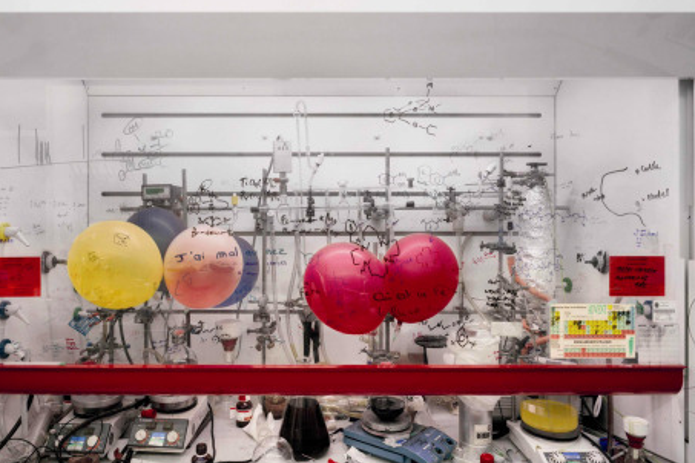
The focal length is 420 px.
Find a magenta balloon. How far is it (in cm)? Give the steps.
Pixel: (345, 288)
Endpoints: (322, 247), (368, 331)
Span in the image = √((368 - 322)² + (331 - 247)²) = 96 px
Real span ≈ 22.2 cm
Distance = focal length · real span / span in the image = 420 · 22.2 / 96 = 97.1 cm
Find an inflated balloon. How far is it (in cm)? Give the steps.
Pixel: (115, 264)
Endpoints: (69, 252), (161, 278)
Span in the image = √((161 - 69)² + (278 - 252)²) = 96 px
Real span ≈ 22.1 cm
Distance = focal length · real span / span in the image = 420 · 22.1 / 96 = 96.7 cm
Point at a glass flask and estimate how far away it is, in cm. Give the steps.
Pixel: (306, 428)
Endpoints: (298, 397), (312, 457)
Span in the image = √((312 - 298)² + (457 - 397)²) = 62 px
Real span ≈ 16.1 cm
Distance = focal length · real span / span in the image = 420 · 16.1 / 62 = 109.1 cm
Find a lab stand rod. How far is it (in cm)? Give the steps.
Pixel: (319, 114)
Endpoints: (102, 114), (540, 114)
Span in the image = 540 - 102 = 438 px
Real span ≈ 128.8 cm
Distance = focal length · real span / span in the image = 420 · 128.8 / 438 = 123.5 cm
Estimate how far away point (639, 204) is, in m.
1.052
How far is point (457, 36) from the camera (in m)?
0.870
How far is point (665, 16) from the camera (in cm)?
81.9
